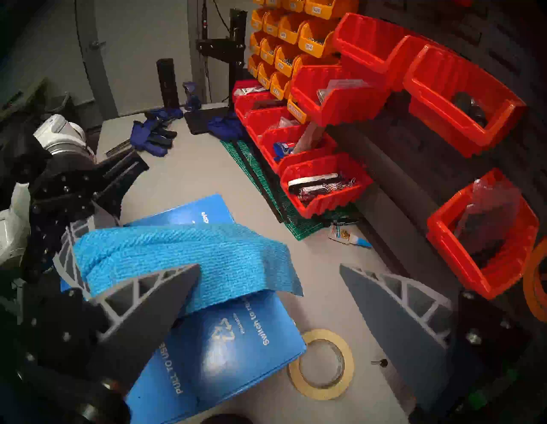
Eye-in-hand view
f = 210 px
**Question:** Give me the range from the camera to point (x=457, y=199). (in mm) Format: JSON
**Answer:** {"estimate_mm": 177}

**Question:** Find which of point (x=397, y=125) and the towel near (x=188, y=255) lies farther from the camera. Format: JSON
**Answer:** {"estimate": "point (x=397, y=125)"}

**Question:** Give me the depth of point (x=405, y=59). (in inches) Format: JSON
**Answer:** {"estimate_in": 7.5}

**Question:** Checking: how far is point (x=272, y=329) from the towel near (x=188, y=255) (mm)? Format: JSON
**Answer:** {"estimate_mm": 92}

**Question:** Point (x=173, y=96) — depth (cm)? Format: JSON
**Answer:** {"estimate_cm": 73.8}

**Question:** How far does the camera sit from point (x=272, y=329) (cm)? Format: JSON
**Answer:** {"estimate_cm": 16.1}

